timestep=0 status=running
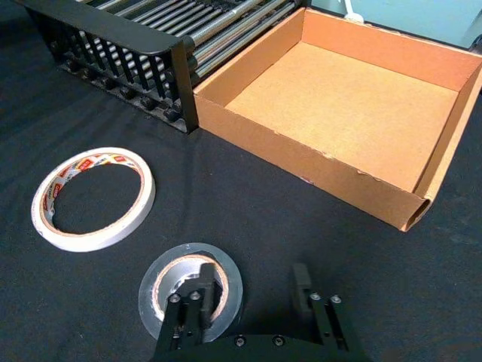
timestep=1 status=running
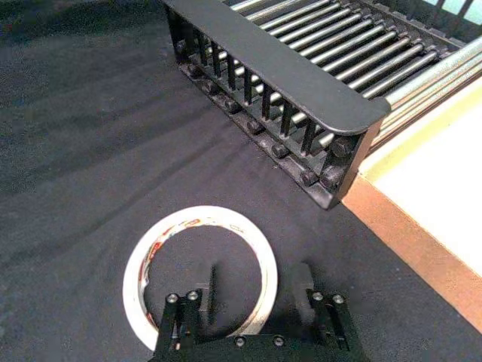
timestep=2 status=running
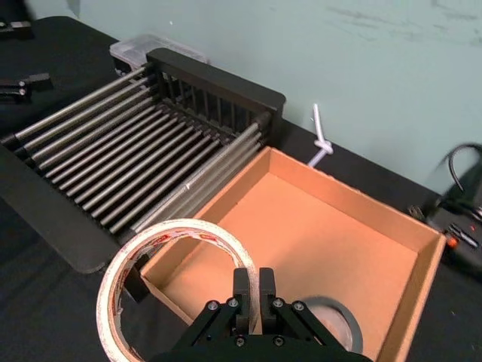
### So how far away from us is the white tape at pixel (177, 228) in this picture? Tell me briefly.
19.2 cm from the camera.

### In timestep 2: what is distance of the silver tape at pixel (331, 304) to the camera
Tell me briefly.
Roughly 24.4 cm from the viewpoint.

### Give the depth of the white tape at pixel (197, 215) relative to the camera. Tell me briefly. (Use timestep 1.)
20.2 cm, roughly.

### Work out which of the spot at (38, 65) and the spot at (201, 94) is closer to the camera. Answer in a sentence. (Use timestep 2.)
I'd say the spot at (201, 94).

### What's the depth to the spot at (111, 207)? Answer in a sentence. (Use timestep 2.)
That's 33.5 cm.

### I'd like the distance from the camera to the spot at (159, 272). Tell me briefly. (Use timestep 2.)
Maybe 26.7 cm.

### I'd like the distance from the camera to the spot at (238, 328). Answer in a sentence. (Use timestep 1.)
I'd estimate 16.9 cm.

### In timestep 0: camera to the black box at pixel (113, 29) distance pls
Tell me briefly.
Close to 22.7 cm.

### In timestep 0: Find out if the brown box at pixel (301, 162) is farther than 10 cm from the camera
Yes

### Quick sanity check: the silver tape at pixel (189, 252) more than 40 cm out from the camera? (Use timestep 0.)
No

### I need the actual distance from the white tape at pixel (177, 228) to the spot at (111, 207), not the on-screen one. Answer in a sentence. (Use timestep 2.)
I'd say 17.8 cm.

